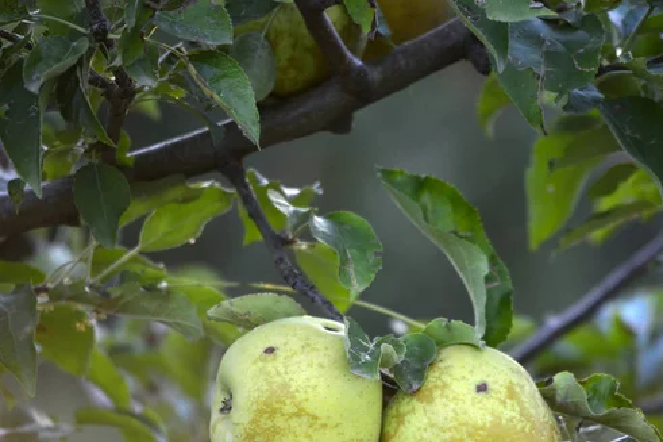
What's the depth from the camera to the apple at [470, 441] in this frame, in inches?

23.3 in

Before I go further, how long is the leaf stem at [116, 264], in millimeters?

30 mm

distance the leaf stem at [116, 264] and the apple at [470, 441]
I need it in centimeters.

23.3 cm

